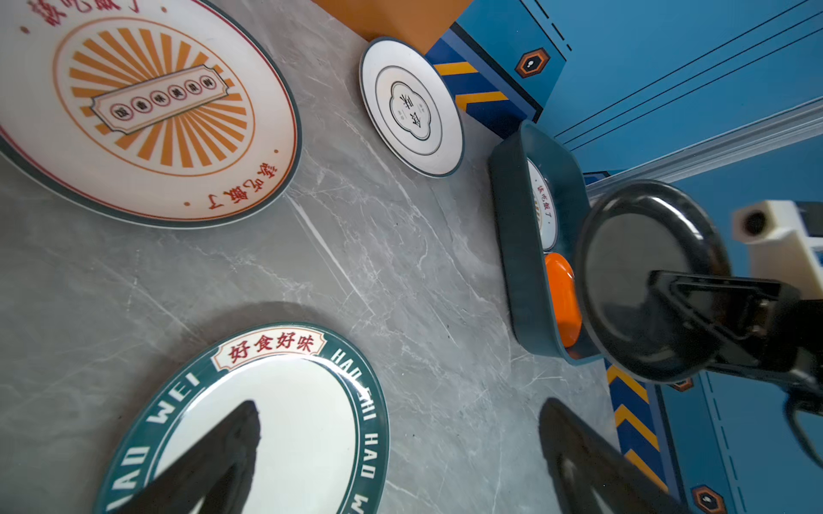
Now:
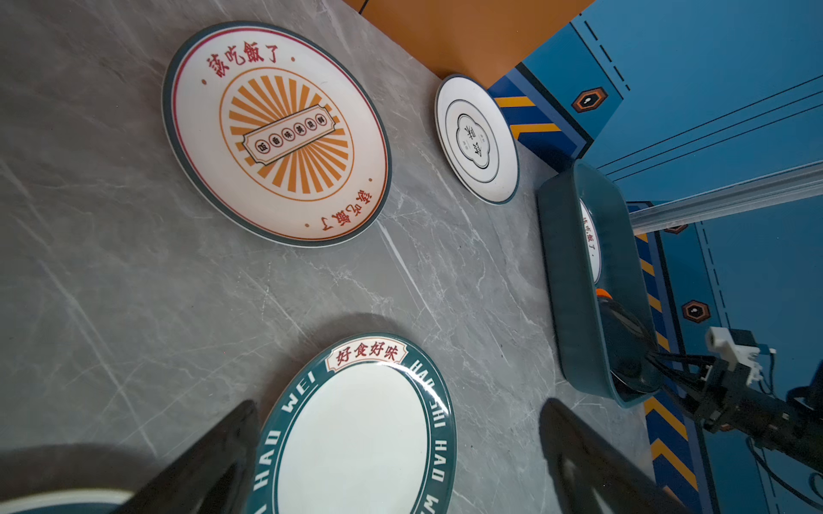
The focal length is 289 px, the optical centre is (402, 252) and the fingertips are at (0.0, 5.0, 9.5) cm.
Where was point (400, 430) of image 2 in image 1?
[322, 427]
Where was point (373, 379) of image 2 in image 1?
[284, 375]
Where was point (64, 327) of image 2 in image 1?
out of view
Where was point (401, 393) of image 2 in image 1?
[321, 387]
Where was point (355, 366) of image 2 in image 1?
[257, 362]
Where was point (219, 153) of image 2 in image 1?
[53, 120]
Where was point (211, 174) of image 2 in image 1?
[36, 145]
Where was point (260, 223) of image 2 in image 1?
[116, 203]
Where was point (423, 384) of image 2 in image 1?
[346, 375]
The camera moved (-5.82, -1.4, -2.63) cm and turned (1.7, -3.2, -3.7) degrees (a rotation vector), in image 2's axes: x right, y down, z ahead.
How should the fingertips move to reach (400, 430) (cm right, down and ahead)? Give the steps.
In image 1: (322, 427)
Lens distortion: small
Without the rotation = (322, 427) rotated by (-1.7, 3.2, 3.7) degrees = (326, 431)
Shift in x = 326 - 400 = -74 px
Pixels from centre = 326 - 402 = -76 px
Depth = (focal length · move right - pixels from centre · move ahead) / shift = (289 · (-5.82) - (-76) · (-2.63)) / (-74) = (-1681.98 - 199.88) / (-74) = -1881.86 / (-74) = 25.4 cm
Right of the camera ≈ -0.1 cm
Down from the camera ≈ 14.7 cm
From the fingertips = (right, down, depth) - fingertips = (-0.1, 14.7, 25.4) - (0.0, 5.0, 9.5) = (-0.1, 9.7, 15.9) cm
Between the fingers? no
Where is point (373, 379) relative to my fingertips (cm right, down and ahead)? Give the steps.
In image 1: (284, 375)
Lens distortion: small
Without the rotation = (284, 375) rotated by (-1.7, 3.2, 3.7) degrees = (293, 375)
Shift in x = 293 - 373 = -80 px
Pixels from centre = 293 - 402 = -109 px
Depth = (focal length · move right - pixels from centre · move ahead) / shift = (289 · (-5.82) - (-109) · (-2.63)) / (-80) = (-1681.98 - 286.67) / (-80) = -1968.65 / (-80) = 24.6 cm
Right of the camera ≈ -2.4 cm
Down from the camera ≈ 10.2 cm
From the fingertips = (right, down, depth) - fingertips = (-2.4, 10.2, 24.6) - (0.0, 5.0, 9.5) = (-2.4, 5.2, 15.1) cm
Between the fingers? no
